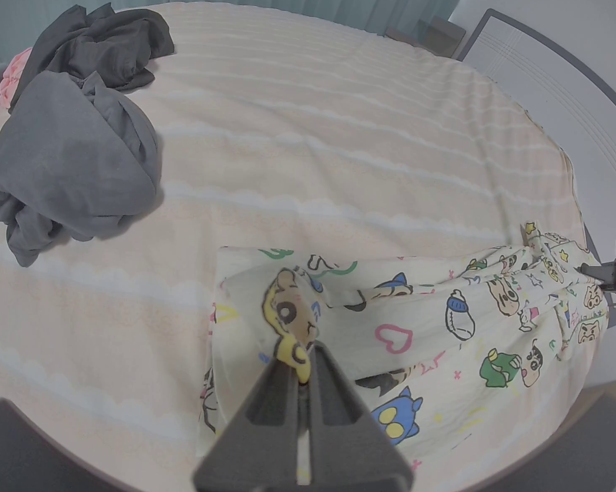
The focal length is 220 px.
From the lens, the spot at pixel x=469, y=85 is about 48 cm away.
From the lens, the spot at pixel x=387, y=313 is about 12 cm away.
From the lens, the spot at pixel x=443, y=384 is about 13 cm away.
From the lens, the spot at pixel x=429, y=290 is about 14 cm away.
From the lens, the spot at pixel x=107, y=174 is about 10 cm away.
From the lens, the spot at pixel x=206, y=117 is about 19 cm away.
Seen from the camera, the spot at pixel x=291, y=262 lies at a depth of 12 cm.
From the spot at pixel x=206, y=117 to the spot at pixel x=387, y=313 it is 24 cm.
